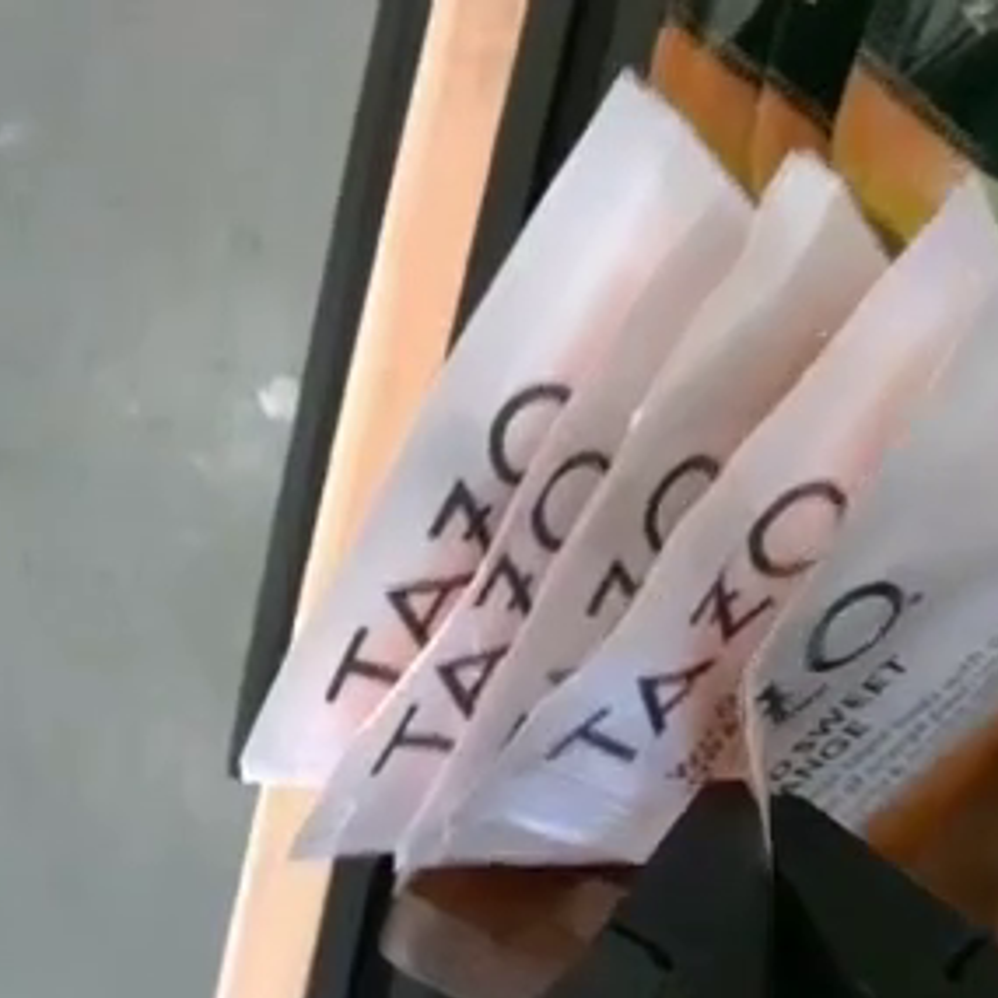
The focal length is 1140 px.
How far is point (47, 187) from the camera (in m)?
1.087
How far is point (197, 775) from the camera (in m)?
1.079
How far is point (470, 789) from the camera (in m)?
0.103
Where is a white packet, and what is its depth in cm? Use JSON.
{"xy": [639, 187], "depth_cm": 9.3}
